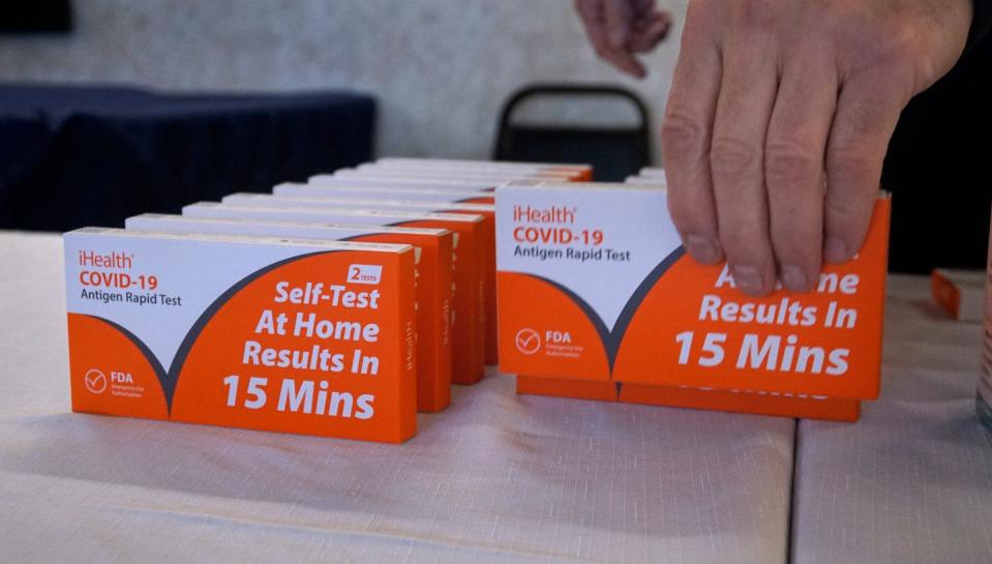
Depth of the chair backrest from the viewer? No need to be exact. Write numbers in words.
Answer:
fifteen feet
